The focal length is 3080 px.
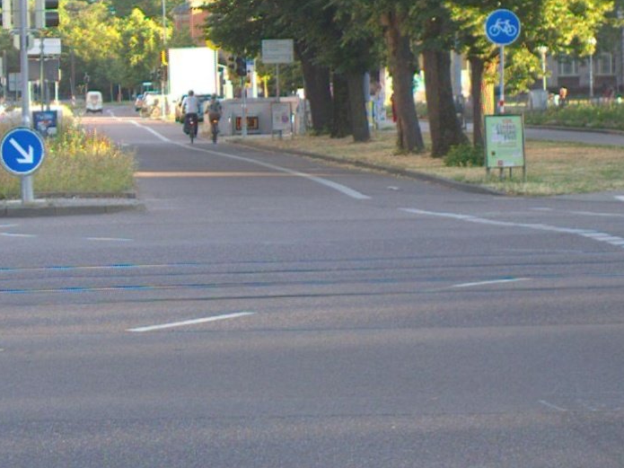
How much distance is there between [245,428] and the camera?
14.7m

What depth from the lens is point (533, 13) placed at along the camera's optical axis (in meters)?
52.4

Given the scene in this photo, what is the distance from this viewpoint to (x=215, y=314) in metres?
21.0

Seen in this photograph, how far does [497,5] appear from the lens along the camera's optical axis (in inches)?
2299

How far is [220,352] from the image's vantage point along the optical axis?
18399 mm

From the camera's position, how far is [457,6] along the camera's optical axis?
207 ft

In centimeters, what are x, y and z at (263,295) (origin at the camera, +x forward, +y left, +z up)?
(2293, 36, -45)

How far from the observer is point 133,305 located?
22084 mm

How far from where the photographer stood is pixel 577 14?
58.4 metres

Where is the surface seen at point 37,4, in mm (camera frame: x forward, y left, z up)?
(45969, 4115, 3431)

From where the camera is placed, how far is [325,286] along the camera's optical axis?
78.5ft
